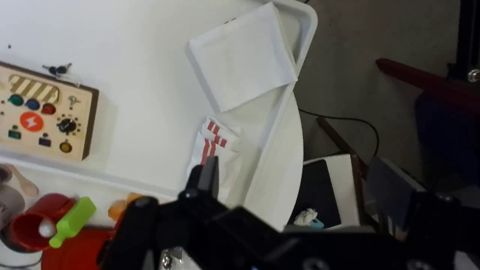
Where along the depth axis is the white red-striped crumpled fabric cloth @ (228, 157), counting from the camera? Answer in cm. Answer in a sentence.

From the lens, the white red-striped crumpled fabric cloth @ (228, 157) is about 55.9 cm away.

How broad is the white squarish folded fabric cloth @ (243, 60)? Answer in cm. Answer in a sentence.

The real-world width of the white squarish folded fabric cloth @ (243, 60) is close to 17.8 cm.

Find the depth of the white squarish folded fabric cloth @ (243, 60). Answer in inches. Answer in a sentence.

From where the picture was taken, the white squarish folded fabric cloth @ (243, 60) is about 20.2 in away.

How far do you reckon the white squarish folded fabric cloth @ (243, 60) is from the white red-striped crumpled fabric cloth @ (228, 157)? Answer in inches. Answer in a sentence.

From the white squarish folded fabric cloth @ (243, 60) to the white red-striped crumpled fabric cloth @ (228, 157) it is 7.6 in.

